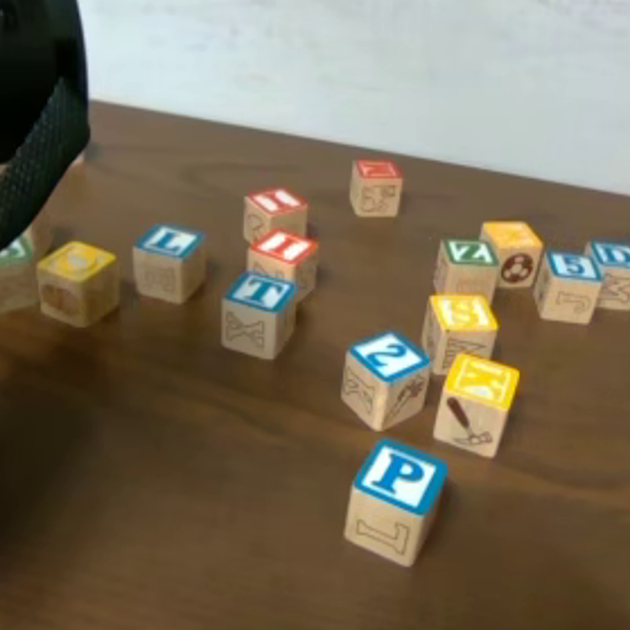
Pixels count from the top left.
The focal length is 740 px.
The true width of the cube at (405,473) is 3 centimeters.
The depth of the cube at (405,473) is 28 centimeters.
